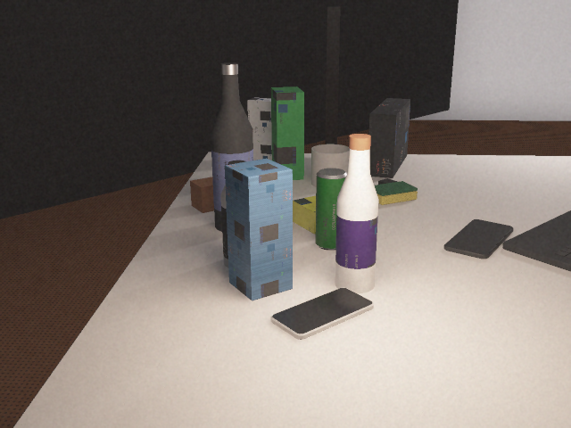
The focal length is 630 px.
Input: distance camera the phone seen at (479,239)
[centimeters]
Output: 111 centimeters
Input: How much distance lies between the block seen at (202,194) and the box seen at (288,128), point to point? [centimeters]
Output: 29 centimeters
Input: depth from camera for the box seen at (288,128)
[centimeters]
Output: 142 centimeters
Input: Calculate the distance from pixel (198,185) to the phone seen at (479,239). [centimeters]
Output: 55 centimeters
Input: From pixel (302,160), how far is pixel (302,417)? [centimeters]
Output: 85 centimeters
Input: From where this photo was taken, how far away is the block seen at (202,194)? [centimeters]
Output: 125 centimeters
Input: Is distance camera to pixel (302,417) smaller than 36 centimeters?
Output: no
Input: i need the depth for pixel (529,160)
[centimeters]
Output: 161 centimeters
